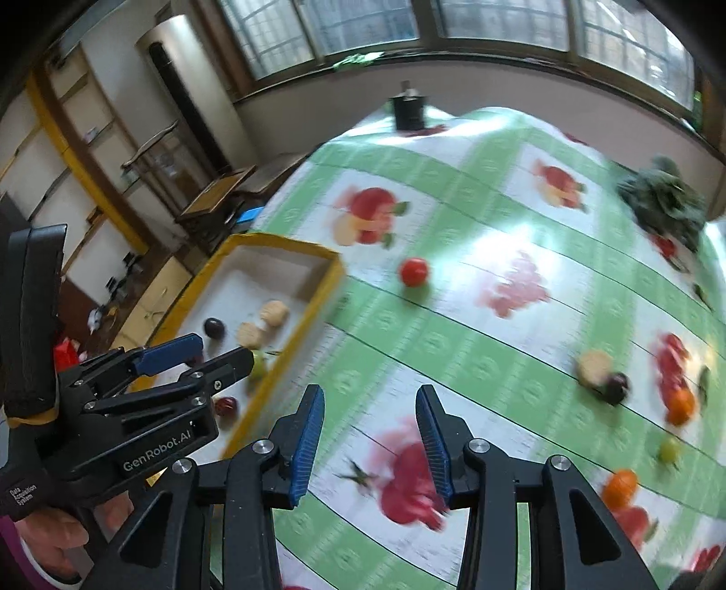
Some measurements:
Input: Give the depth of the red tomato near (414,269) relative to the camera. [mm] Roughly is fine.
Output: Approx. 259 mm.
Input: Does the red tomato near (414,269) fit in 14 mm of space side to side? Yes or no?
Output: No.
